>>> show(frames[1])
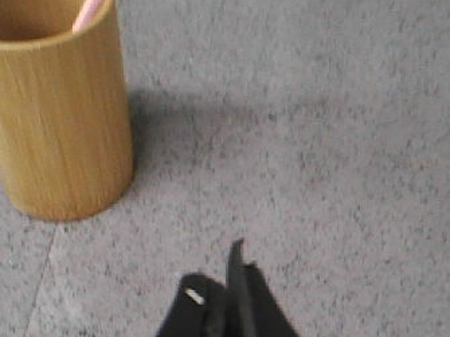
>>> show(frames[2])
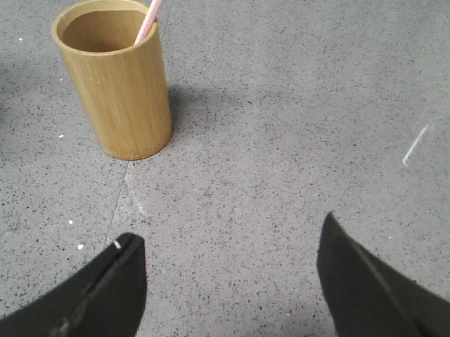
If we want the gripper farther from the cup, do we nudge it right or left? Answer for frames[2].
right
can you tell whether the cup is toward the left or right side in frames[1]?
left
